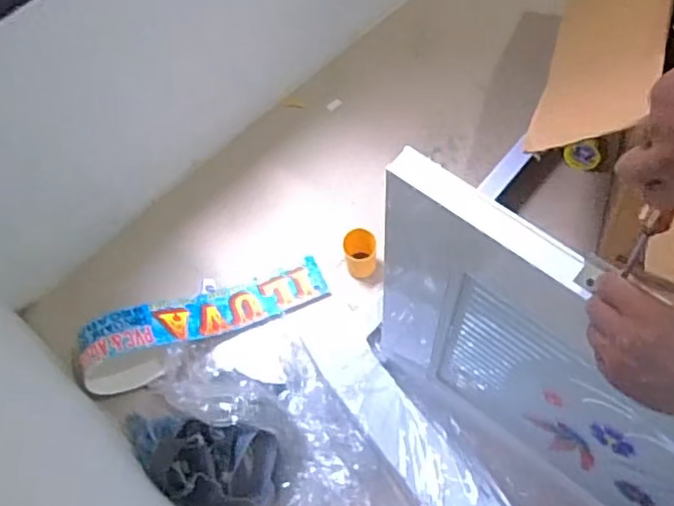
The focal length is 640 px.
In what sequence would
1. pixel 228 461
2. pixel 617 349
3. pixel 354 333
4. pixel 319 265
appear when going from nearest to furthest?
pixel 617 349, pixel 228 461, pixel 354 333, pixel 319 265

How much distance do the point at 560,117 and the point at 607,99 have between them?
0.237 ft

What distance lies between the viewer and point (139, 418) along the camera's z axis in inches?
42.99

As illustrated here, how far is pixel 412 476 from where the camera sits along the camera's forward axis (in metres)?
0.999

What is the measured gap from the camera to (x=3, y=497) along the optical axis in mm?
1022

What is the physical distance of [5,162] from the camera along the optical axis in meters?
1.069

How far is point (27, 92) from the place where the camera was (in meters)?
1.087

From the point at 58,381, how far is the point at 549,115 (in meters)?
0.973

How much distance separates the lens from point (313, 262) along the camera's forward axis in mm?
1243

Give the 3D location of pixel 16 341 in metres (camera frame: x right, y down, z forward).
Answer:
(-0.573, 0.158, 1.167)

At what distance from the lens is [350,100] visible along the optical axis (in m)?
1.434

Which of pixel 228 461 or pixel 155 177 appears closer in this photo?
pixel 228 461

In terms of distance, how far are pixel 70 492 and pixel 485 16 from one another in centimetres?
130.3

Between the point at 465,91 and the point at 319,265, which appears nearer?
the point at 319,265

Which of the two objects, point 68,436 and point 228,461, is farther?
point 68,436

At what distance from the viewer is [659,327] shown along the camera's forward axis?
49.3 cm

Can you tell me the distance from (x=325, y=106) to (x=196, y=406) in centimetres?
73.9

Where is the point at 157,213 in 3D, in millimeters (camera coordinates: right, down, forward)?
(-362, -80, 1307)

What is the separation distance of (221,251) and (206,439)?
39.8cm

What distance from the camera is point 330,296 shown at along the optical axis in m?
1.196

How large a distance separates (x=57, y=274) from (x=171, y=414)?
14.53 inches

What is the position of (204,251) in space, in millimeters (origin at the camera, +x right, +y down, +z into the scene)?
(-258, -3, 1260)

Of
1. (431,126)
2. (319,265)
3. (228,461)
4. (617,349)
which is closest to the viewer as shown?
(617,349)
